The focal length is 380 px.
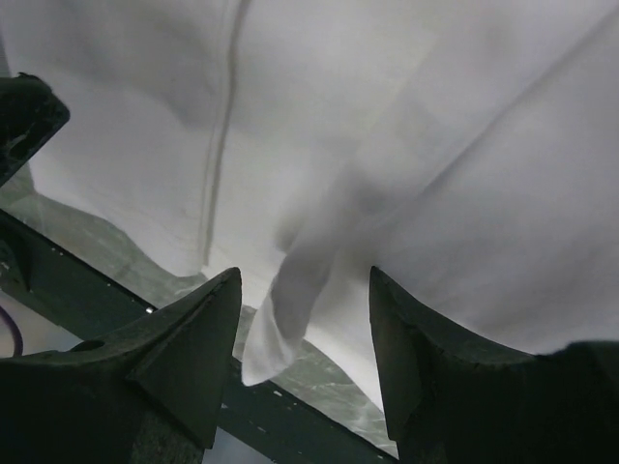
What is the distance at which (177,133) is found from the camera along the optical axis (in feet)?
0.488

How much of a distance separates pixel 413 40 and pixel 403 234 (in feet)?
0.207

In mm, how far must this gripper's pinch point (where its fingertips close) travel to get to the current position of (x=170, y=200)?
72

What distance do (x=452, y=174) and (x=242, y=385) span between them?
8.54 inches

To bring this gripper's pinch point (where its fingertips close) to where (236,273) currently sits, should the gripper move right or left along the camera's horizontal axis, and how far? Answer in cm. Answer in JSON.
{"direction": "left", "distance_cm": 2.4}

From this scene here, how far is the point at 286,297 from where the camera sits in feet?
0.530

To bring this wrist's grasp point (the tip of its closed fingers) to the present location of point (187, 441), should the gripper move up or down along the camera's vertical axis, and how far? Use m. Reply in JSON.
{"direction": "down", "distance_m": 0.031}

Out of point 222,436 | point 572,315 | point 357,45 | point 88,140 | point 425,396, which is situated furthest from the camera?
point 222,436

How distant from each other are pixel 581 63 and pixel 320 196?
0.084 m

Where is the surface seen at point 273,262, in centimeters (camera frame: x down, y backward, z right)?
(1.5, -17.2, -2.0)

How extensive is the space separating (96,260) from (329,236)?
0.609ft

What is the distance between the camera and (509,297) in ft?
0.434

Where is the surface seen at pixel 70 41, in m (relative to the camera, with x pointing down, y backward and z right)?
(-0.072, -0.144, -0.095)

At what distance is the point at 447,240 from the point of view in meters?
0.129

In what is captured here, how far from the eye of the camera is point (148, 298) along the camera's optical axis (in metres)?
0.250

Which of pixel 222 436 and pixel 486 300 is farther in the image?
pixel 222 436

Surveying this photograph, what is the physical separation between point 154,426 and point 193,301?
0.038m

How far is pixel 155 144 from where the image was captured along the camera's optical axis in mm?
156

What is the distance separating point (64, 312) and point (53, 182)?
0.180 metres

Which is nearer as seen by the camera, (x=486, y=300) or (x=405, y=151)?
(x=405, y=151)

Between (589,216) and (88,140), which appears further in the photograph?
(88,140)

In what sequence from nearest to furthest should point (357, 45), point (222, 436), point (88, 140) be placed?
1. point (357, 45)
2. point (88, 140)
3. point (222, 436)

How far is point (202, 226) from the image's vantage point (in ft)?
0.565

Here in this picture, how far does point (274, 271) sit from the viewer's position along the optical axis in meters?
0.175

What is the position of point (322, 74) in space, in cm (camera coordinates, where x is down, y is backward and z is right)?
(-4.6, -11.2, 0.2)

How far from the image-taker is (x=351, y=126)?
11.8cm

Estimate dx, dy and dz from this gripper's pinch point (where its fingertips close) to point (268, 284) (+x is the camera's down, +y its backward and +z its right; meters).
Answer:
(0.008, -0.033, -0.018)
